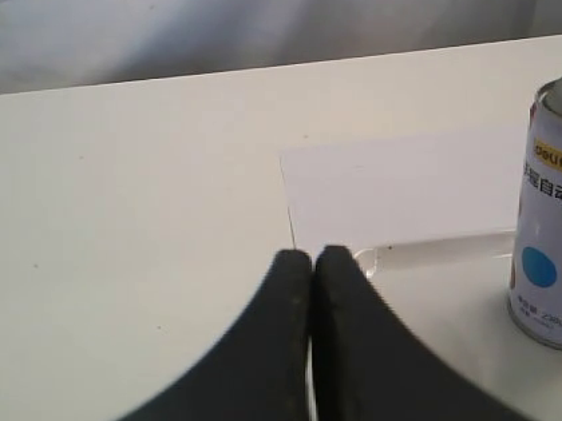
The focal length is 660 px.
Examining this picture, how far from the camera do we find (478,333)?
0.37 m

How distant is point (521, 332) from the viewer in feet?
1.22

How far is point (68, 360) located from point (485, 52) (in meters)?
0.52

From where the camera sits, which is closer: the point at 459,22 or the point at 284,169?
the point at 284,169

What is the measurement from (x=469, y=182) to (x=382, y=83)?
0.624 feet

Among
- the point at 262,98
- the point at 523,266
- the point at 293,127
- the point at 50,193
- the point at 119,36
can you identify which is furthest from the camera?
the point at 119,36

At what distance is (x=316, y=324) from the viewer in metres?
0.10

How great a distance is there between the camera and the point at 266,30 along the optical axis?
0.86 metres

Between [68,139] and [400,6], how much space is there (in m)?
0.50

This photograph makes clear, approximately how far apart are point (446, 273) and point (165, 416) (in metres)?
0.36

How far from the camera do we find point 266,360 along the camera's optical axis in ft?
0.26

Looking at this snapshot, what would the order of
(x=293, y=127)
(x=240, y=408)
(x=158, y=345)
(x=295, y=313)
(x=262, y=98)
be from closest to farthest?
(x=240, y=408), (x=295, y=313), (x=158, y=345), (x=293, y=127), (x=262, y=98)

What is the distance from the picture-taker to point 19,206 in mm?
515

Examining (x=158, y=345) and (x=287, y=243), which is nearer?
(x=158, y=345)

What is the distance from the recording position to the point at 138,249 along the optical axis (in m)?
0.46

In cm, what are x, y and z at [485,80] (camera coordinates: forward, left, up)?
(63.6, -20.2, 12.8)

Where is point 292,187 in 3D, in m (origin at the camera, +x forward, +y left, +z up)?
(0.506, -0.009, 0.017)

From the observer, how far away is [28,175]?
0.55m

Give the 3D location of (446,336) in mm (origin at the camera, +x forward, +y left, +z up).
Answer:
(373, -92, -69)

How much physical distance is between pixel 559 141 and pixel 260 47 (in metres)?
0.64

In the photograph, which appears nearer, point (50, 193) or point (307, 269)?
point (307, 269)

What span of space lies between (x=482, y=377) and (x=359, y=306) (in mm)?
281

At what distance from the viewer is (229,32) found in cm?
85.4
